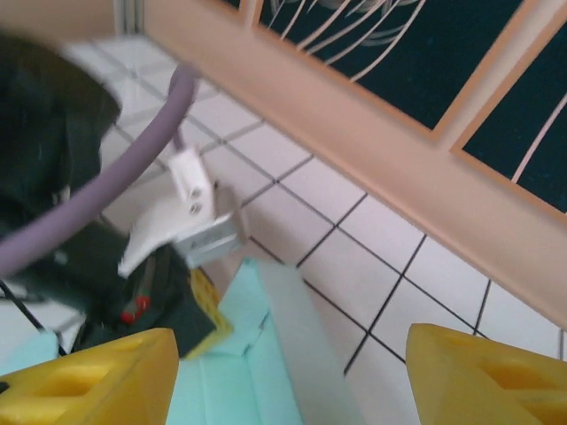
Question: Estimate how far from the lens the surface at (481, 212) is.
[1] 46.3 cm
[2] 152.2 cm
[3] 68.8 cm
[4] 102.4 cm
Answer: 1

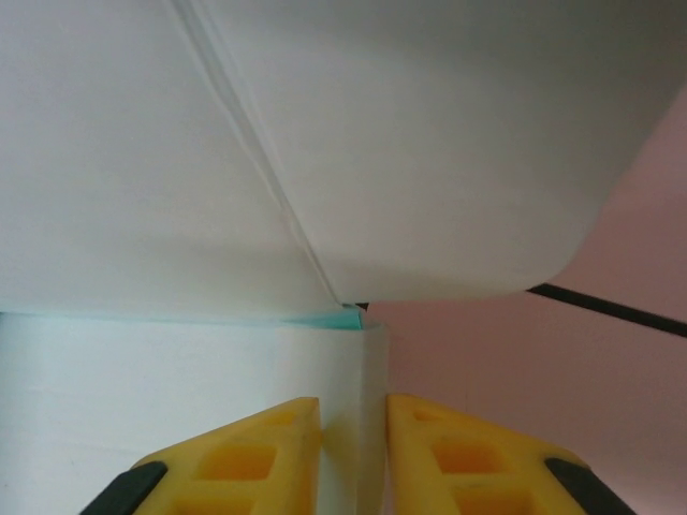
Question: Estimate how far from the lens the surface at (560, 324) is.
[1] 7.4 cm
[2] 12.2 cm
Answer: 2

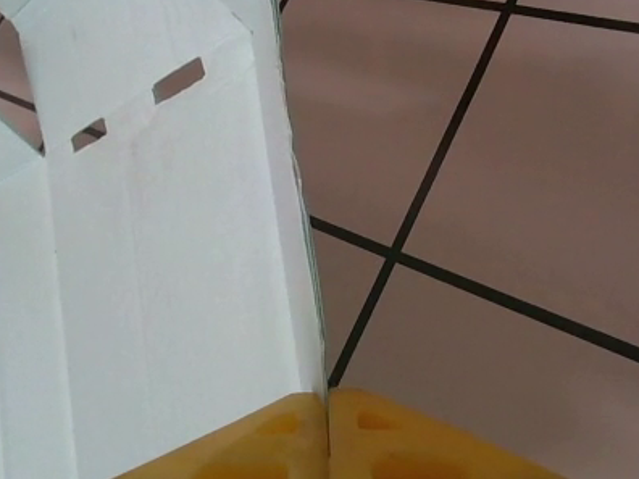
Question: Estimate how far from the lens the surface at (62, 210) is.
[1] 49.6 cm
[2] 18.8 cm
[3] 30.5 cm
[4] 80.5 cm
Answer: 2

